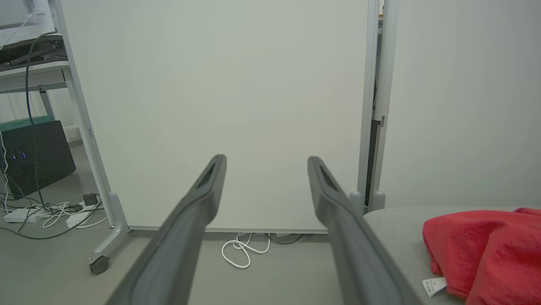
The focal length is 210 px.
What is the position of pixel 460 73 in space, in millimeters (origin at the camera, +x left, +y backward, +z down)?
(-549, -563, -224)

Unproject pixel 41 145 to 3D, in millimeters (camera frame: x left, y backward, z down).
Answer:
(1808, -1568, -56)

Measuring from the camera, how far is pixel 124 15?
0.621m

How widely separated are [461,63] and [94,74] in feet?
3.794

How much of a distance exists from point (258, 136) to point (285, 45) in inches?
11.44

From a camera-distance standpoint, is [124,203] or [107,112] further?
[124,203]

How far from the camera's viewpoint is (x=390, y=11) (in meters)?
0.540

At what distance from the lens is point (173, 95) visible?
68.5 cm

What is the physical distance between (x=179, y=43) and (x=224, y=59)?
0.490 ft

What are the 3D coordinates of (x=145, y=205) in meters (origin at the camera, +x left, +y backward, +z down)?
(0.507, -0.847, 0.220)

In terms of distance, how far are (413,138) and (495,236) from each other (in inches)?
19.87

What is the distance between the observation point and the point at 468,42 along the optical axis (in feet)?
1.750

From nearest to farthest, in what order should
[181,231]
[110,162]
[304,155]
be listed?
[181,231], [304,155], [110,162]

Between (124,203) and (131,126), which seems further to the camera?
(124,203)

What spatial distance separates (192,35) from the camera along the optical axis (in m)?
0.619

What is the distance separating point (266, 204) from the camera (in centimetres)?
78.2

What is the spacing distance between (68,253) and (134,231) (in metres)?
0.263

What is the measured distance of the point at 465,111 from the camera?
594 millimetres

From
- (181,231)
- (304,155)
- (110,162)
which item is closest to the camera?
(181,231)

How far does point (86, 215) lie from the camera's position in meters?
1.093

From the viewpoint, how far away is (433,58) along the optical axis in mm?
560

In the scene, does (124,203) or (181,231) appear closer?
(181,231)

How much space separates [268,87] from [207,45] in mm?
223
